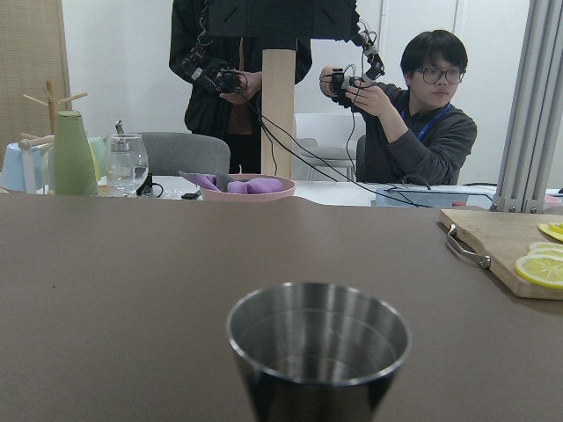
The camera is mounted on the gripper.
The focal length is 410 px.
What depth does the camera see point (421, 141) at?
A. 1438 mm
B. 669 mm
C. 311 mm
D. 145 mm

A

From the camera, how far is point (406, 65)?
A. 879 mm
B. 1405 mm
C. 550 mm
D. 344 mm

B

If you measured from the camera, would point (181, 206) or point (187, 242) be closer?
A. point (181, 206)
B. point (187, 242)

B

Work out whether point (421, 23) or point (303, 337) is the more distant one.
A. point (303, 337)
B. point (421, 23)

B

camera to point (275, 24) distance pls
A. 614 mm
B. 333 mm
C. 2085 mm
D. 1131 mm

D

